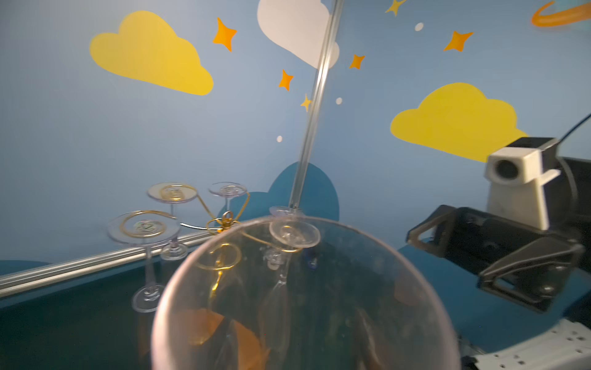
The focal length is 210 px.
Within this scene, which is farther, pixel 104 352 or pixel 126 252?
pixel 126 252

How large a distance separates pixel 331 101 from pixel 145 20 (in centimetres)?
63.4

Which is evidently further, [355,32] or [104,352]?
[355,32]

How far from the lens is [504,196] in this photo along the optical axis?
0.769 ft

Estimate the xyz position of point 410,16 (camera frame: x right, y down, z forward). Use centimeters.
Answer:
(37.3, -55.2, 64.6)

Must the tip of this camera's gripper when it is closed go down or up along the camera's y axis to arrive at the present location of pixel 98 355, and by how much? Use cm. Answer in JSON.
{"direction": "down", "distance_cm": 22.4}

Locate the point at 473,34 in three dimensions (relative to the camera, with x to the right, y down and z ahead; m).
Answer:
(0.493, -0.433, 0.558)

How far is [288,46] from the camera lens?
708 millimetres

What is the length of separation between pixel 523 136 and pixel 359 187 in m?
0.447

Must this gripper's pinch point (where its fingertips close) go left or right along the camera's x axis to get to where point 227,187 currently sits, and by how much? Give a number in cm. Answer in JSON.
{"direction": "left", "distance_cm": 12.0}

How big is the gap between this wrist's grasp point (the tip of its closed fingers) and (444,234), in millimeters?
263

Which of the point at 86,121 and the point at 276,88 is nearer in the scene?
the point at 86,121

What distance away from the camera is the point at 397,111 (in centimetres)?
70.0

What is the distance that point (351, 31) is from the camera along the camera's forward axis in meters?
0.767

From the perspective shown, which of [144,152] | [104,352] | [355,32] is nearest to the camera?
[104,352]

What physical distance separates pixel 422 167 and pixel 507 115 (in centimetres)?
21.7

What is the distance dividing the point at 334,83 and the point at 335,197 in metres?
0.434

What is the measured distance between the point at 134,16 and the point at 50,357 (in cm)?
64.5

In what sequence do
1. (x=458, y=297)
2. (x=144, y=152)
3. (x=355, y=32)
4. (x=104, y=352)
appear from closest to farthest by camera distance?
1. (x=104, y=352)
2. (x=144, y=152)
3. (x=458, y=297)
4. (x=355, y=32)

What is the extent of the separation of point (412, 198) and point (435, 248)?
19.92 inches

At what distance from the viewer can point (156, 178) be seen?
1.878 feet

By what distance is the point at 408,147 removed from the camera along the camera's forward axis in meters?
0.695

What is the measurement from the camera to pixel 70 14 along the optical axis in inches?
14.52

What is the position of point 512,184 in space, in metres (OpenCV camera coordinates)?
(0.230, -0.022, 0.214)

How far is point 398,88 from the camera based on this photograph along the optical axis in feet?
2.268

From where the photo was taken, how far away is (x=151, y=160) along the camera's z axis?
548 millimetres

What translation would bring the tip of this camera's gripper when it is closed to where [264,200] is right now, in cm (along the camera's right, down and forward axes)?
(-11.6, -7.3, 82.5)
